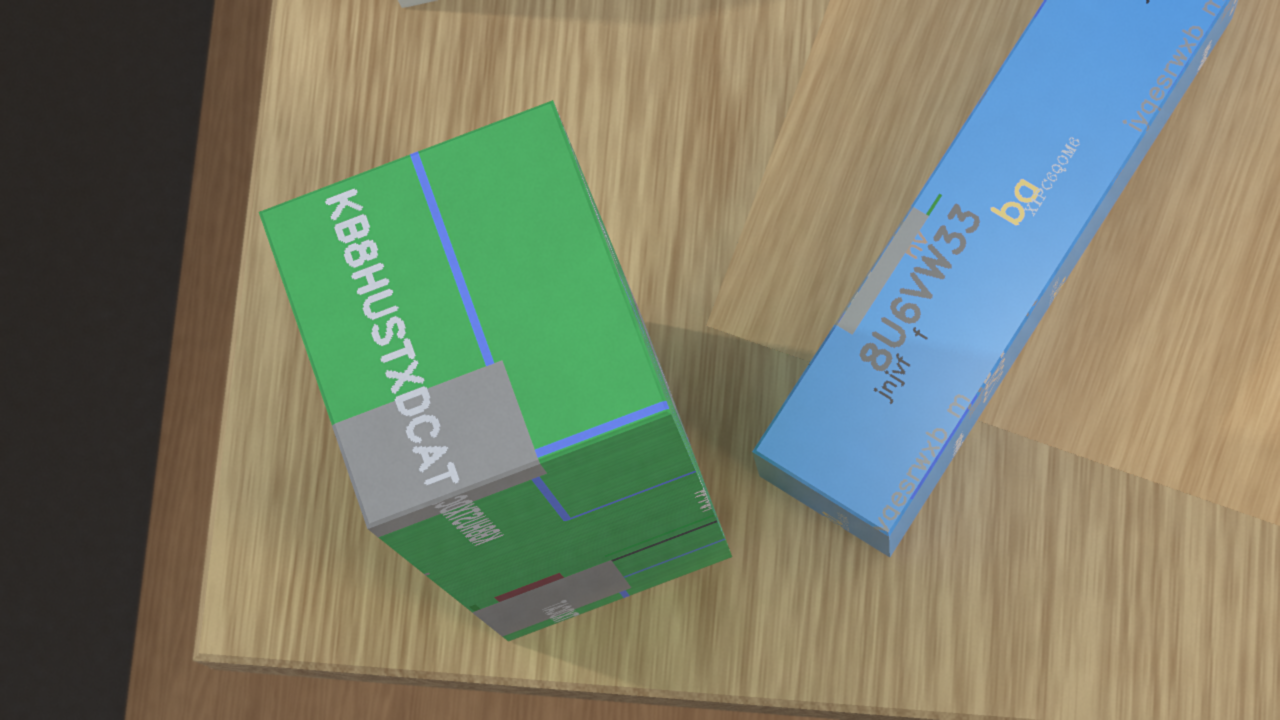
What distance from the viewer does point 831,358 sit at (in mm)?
715

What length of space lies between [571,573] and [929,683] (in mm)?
114

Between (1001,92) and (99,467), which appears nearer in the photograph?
(1001,92)

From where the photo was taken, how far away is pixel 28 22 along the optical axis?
1256 mm

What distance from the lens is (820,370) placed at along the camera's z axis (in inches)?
28.15

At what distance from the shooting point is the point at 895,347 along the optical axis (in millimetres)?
714

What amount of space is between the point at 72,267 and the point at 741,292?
0.657 metres

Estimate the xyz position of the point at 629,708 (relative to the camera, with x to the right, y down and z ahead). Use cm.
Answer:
(-0.6, 18.6, 145.6)

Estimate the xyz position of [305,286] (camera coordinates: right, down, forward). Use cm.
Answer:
(-6.9, -1.5, 56.2)

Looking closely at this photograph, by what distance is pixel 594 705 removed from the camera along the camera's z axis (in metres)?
1.458

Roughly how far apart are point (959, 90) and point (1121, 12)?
0.191 feet

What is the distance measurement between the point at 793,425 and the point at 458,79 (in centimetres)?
15.2

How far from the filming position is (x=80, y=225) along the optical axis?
4.429ft

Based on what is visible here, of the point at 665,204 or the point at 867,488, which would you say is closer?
the point at 867,488

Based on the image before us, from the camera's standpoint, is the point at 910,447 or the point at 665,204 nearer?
the point at 910,447

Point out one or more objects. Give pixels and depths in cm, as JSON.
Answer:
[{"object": "box", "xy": [495, 377], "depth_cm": 55.4}]

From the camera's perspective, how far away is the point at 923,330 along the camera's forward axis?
28.14 inches

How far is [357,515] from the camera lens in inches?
29.87
